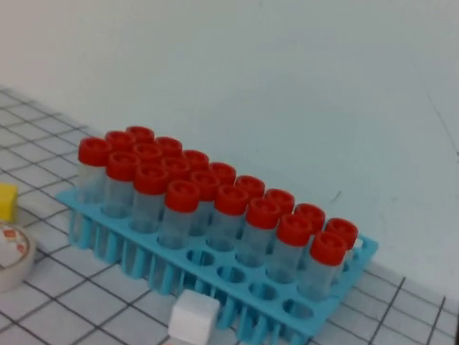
Operator: Determine the length of the red-capped test tube at (182, 197).
(a) 0.023 m (b) 0.037 m (c) 0.094 m (d) 0.059 m
Robot: d
Operator: What's the minimum gripper opening that fits around the red-capped test tube at (182, 197)?
(a) 0.039 m (b) 0.023 m
Robot: b
